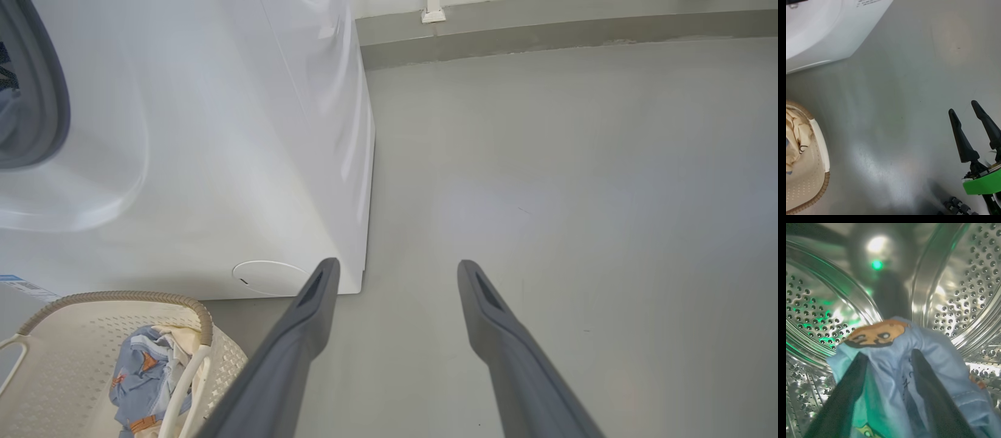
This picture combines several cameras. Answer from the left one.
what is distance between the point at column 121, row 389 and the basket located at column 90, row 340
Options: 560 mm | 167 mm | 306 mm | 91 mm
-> 91 mm
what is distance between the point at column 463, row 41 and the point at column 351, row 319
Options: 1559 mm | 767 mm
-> 767 mm
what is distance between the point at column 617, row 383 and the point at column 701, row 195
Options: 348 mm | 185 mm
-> 348 mm
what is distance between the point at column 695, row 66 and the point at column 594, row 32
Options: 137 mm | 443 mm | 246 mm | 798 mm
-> 246 mm
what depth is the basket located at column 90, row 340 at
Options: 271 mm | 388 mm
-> 388 mm
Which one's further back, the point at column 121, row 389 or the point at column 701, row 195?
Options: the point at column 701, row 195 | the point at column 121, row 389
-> the point at column 701, row 195
